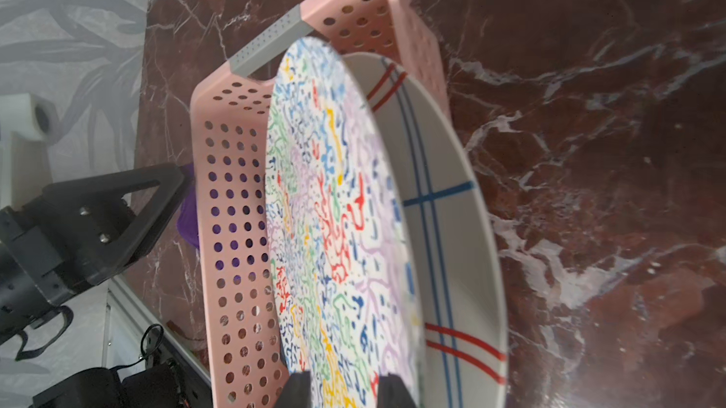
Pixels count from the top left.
Operator: In the hand cam, gripper up or down to aim squarely at the pink perforated basket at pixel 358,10?
Robot: Up
Operator: 3 centimetres forward along the gripper axis — would that still leave it short of the plate at pixel 348,307?
Robot: Yes
Operator: Relative to my fingertips, how far to the side is the plate at pixel 348,307? Use centimeters.
Robot: Left 0.3 centimetres
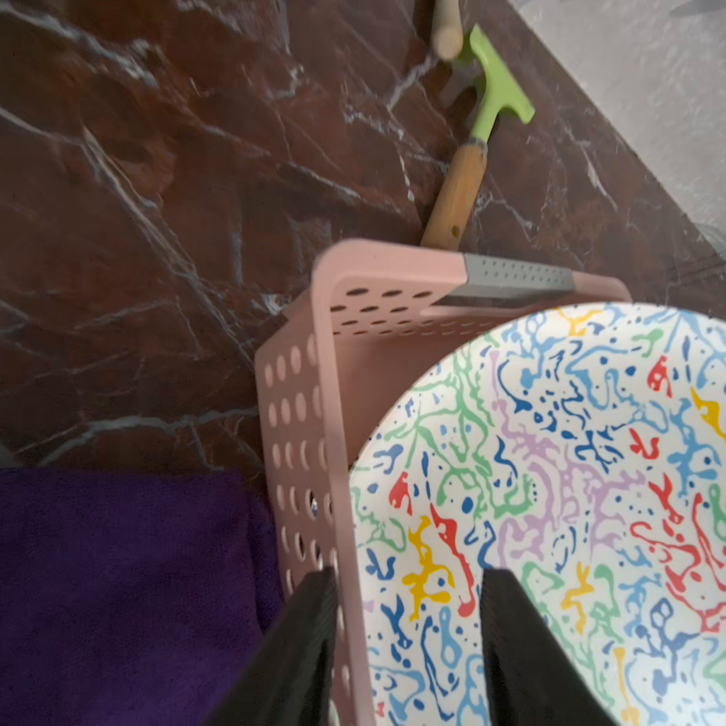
Operator: In the hand cam, gripper up or down to aim squarely at the pink perforated basket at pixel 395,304?
Robot: Up
Operator: 4 centimetres forward along the gripper axis — would that still leave it short of the plate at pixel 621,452?
Robot: Yes
Operator: Relative to my fingertips, how far to the side is the purple cloth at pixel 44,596? Use centimeters.
Robot: Left 10.3 centimetres
